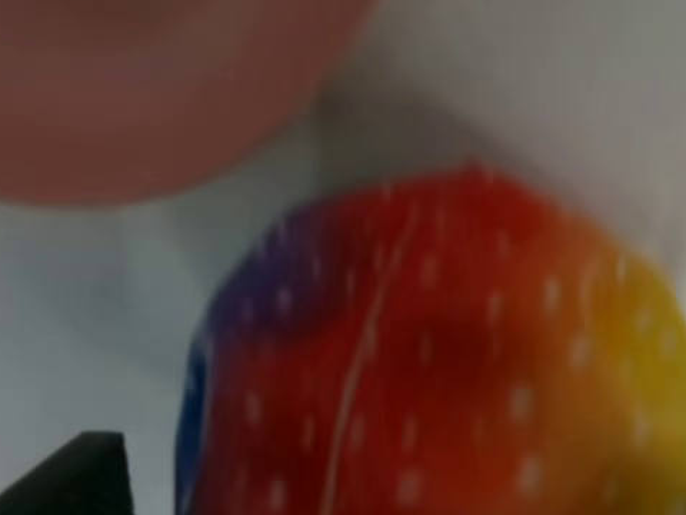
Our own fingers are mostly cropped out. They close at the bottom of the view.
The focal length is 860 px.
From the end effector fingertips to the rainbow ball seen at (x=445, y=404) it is 4.1cm.
